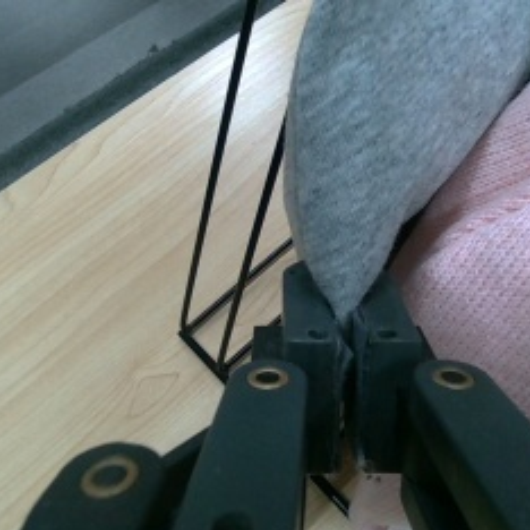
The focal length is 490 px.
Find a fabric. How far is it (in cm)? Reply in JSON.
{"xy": [413, 69], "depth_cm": 8.5}
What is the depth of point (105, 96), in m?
1.269
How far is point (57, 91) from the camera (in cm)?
129.4
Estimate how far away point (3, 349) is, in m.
0.265
